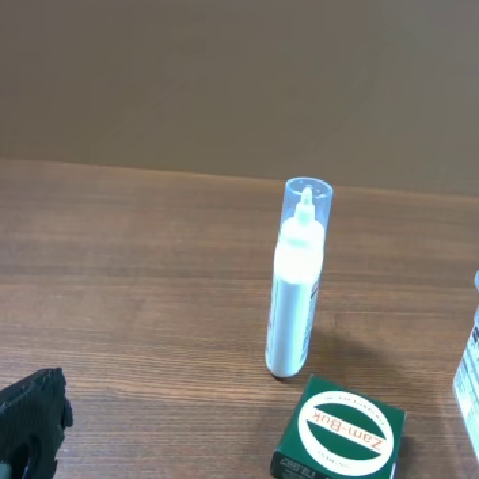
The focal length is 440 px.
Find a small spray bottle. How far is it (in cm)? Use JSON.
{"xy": [297, 248], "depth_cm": 27.2}
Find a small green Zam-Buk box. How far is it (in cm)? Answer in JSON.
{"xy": [339, 444], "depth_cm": 25.0}
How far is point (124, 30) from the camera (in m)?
0.531
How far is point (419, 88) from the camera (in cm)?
57.2
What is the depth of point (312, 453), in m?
0.243
